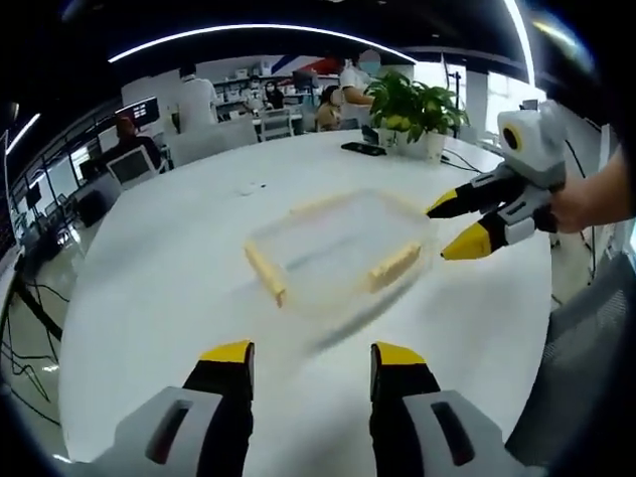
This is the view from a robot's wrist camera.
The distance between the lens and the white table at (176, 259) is 10.8 inches.
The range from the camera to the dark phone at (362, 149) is 28.0 inches.
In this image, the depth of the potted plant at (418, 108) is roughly 21.9 inches.
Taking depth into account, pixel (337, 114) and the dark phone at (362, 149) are 72.2 inches apart.
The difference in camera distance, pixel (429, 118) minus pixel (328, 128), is -67.6 inches.
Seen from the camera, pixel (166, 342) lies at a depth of 6.5 inches.
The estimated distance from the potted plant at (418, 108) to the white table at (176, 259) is 30.6 inches.
